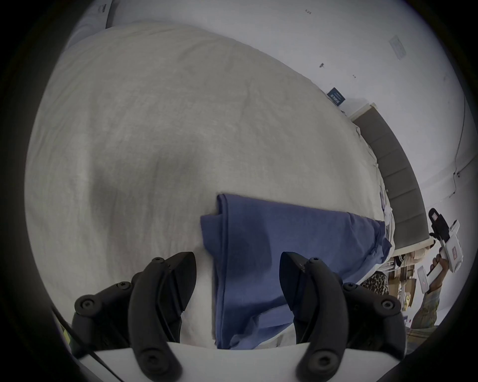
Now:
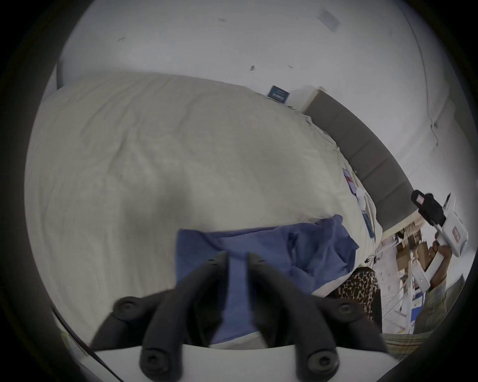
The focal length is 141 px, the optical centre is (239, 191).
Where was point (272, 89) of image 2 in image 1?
[332, 90]
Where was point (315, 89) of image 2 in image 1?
[368, 104]
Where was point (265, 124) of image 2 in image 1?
[337, 124]
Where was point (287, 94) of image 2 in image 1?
[343, 99]
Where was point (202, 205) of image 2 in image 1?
[326, 182]
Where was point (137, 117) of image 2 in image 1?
[249, 71]
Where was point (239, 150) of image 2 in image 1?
[332, 143]
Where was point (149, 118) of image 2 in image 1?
[263, 79]
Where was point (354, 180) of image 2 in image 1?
[384, 198]
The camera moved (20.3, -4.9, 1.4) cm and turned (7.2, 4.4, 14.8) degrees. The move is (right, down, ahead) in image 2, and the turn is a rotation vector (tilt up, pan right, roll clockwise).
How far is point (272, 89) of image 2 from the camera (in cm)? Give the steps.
Same point in image 1: (332, 90)
Lens distortion: too large to triangulate
Depth ~ 93.3 cm
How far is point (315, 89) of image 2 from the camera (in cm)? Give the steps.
Same point in image 1: (368, 104)
Lens distortion: too large to triangulate
Depth ~ 92.1 cm
